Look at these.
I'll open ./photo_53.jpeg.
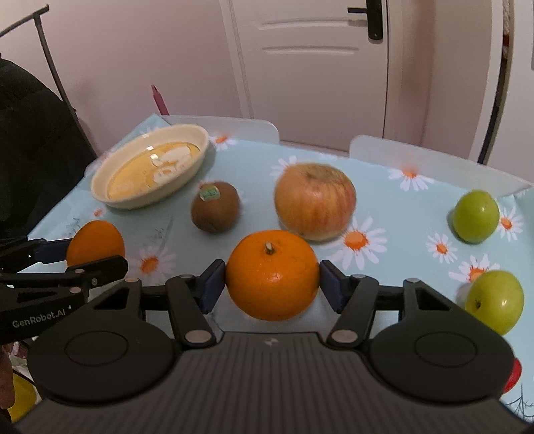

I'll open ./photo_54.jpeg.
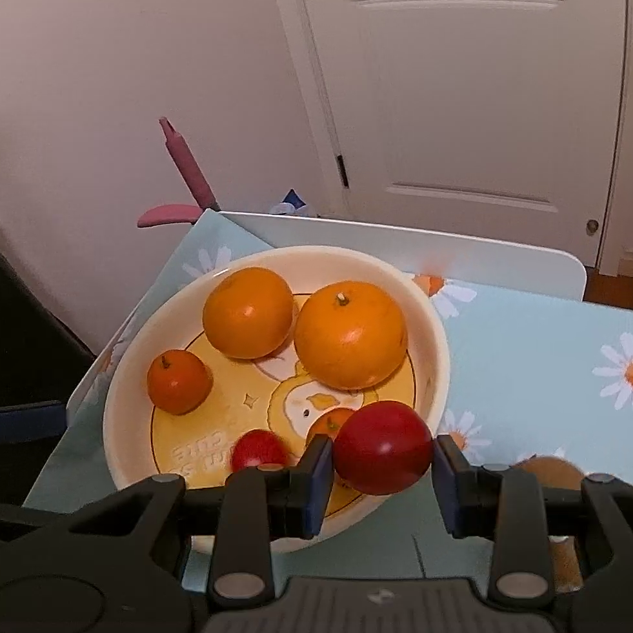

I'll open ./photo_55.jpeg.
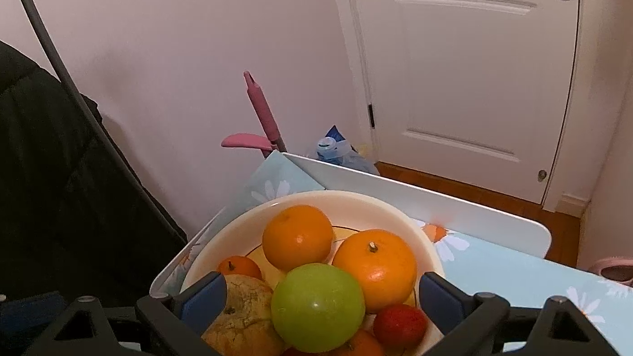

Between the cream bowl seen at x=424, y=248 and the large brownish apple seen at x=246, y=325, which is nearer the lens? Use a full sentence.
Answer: Of the large brownish apple seen at x=246, y=325 and the cream bowl seen at x=424, y=248, the camera is closer to the large brownish apple.
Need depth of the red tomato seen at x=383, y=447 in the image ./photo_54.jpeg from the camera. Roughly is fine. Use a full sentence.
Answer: The red tomato seen at x=383, y=447 in the image ./photo_54.jpeg appears at a camera distance of 0.13 meters.
